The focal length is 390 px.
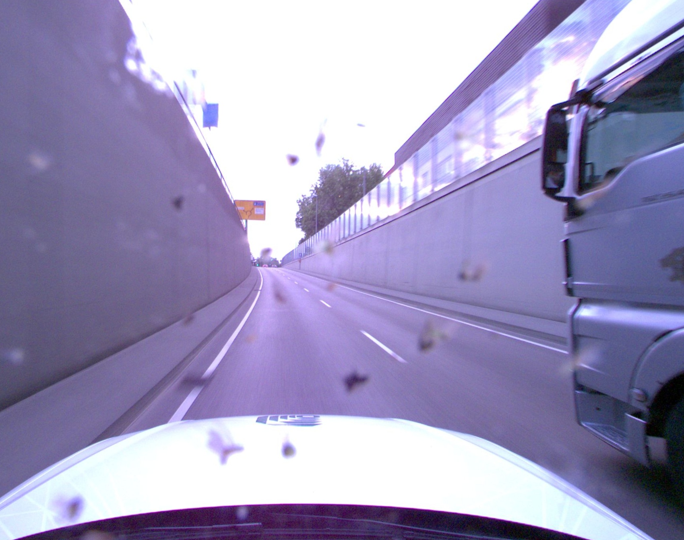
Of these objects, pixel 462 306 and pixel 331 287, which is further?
pixel 331 287

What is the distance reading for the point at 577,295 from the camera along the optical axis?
10.8ft

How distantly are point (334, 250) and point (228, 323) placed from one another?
33.7 meters

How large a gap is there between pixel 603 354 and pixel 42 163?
5472mm

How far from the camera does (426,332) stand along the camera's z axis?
10722 millimetres

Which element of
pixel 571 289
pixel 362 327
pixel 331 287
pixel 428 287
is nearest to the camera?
pixel 571 289

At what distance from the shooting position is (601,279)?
3.09m

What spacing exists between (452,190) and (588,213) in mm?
14327

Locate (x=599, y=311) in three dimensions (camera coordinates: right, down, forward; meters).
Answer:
(1.76, 0.28, 3.05)

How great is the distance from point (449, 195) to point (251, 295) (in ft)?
36.4

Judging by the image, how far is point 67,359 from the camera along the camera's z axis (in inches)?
172

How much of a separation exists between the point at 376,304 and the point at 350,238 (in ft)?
65.5

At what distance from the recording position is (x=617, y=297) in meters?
2.91

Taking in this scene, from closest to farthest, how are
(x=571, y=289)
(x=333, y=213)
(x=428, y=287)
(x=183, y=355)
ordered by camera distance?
1. (x=571, y=289)
2. (x=183, y=355)
3. (x=428, y=287)
4. (x=333, y=213)

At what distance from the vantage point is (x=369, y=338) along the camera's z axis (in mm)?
8868

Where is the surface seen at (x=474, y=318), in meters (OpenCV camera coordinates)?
(3.65, 1.35, 11.91)

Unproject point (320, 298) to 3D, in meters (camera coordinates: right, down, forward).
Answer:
(-1.29, 1.46, 20.32)

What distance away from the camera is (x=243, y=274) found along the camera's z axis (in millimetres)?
31516

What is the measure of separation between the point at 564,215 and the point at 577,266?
39 cm

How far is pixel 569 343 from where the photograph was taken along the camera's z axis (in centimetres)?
344

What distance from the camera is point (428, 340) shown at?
887 cm

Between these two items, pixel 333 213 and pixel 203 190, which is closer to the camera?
pixel 203 190

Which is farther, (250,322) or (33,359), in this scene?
(250,322)
